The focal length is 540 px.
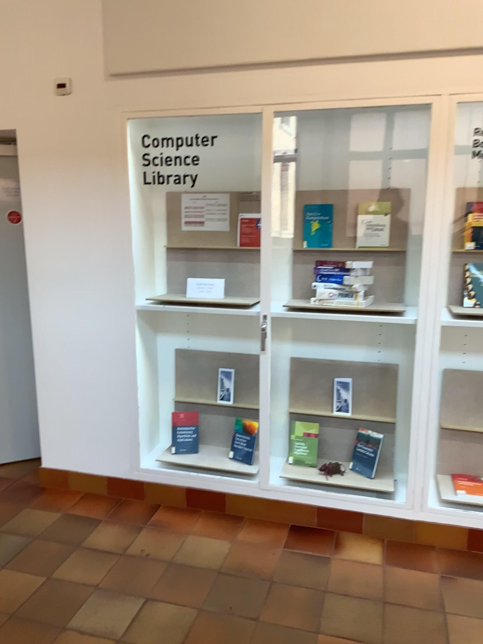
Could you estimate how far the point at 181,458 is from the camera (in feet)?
10.4

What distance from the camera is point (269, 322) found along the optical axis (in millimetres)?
3119

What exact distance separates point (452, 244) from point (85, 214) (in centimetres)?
196

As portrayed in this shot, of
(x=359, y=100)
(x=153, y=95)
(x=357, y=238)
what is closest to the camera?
(x=359, y=100)

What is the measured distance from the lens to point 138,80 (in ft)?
8.82

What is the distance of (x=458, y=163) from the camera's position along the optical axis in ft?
8.85

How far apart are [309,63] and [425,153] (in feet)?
2.50

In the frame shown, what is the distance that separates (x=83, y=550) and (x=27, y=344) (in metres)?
1.46

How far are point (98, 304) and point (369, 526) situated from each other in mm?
1877

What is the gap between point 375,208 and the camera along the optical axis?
2.83m

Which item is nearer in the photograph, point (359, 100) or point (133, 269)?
point (359, 100)

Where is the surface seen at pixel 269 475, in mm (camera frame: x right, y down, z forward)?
(163, 914, 3051)

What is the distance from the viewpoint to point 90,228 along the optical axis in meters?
2.93

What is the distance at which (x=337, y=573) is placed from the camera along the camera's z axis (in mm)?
2463

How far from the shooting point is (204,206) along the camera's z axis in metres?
3.11

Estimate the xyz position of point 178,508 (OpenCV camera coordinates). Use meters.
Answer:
(-0.35, 1.08, 3.00)

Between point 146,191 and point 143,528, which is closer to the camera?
point 143,528

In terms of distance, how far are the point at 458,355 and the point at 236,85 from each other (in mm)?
1778

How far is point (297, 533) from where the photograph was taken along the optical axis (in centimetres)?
279

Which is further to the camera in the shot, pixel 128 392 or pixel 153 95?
pixel 128 392

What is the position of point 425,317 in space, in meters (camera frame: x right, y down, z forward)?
(0.88, 0.01, 2.55)

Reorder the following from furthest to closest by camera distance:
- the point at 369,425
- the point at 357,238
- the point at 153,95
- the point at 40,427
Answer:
the point at 40,427, the point at 369,425, the point at 357,238, the point at 153,95

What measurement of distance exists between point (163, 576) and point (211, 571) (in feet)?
0.72
